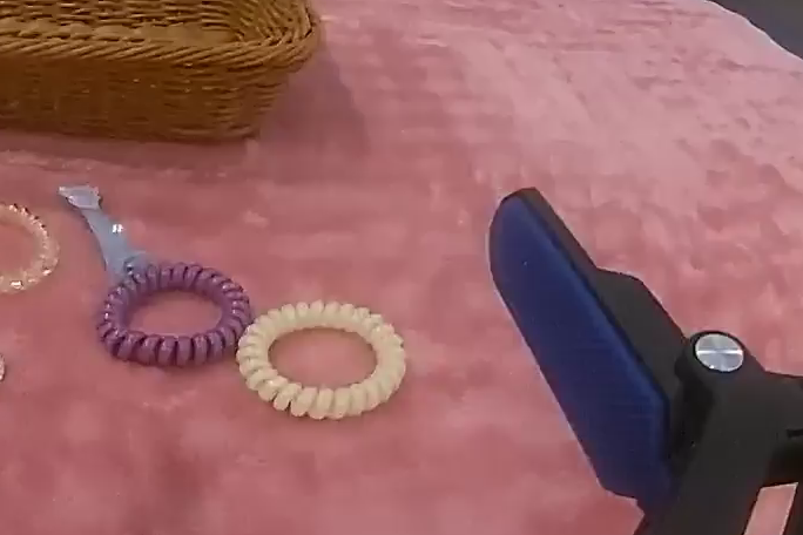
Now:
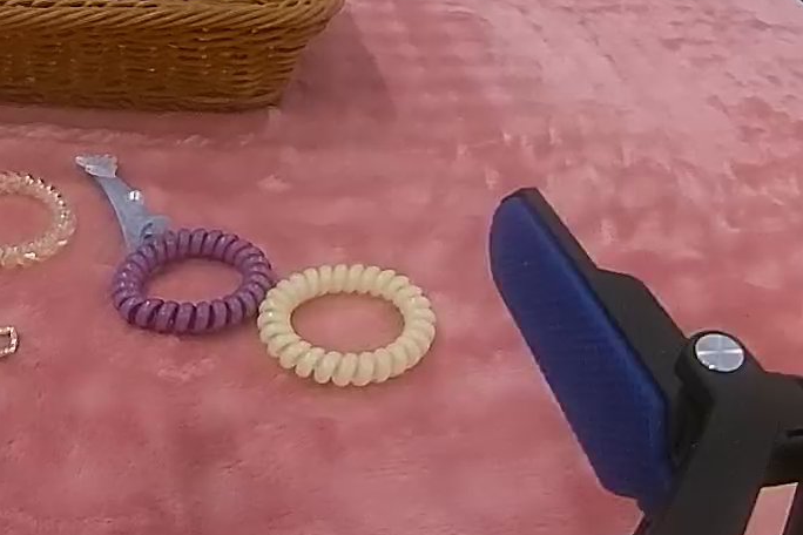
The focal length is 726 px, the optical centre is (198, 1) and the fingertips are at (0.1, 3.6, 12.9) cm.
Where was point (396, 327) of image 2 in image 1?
[370, 364]
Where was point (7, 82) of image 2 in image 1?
out of view
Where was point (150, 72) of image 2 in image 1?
[133, 102]
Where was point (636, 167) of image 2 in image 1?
[605, 208]
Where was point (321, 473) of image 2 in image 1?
[300, 503]
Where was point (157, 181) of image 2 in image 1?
[139, 213]
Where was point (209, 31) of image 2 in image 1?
[192, 66]
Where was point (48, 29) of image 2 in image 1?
[33, 60]
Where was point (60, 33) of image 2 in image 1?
[44, 63]
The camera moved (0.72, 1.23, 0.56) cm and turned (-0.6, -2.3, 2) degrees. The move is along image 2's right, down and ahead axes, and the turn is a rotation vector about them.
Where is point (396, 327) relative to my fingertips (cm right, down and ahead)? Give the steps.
Same point in image 1: (370, 364)
Lens distortion: too large to triangulate
Depth ≈ 21.2 cm
Right of the camera ≈ 6.4 cm
Down from the camera ≈ 10.6 cm
Offset = (right, down, depth) - fingertips = (6.4, 10.6, 21.2) - (0.1, 3.6, 12.9) = (6.3, 7.0, 8.3) cm
Would closing now pinch that exact spot? no
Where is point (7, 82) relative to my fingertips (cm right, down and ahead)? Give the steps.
Same point in image 1: out of view, so can't triangulate
Depth ≈ 35.4 cm
Right of the camera ≈ -9.6 cm
Down from the camera ≈ 4.1 cm
Offset = (right, down, depth) - fingertips = (-9.6, 4.1, 35.4) - (0.1, 3.6, 12.9) = (-9.7, 0.5, 22.5) cm
Would closing now pinch that exact spot? no
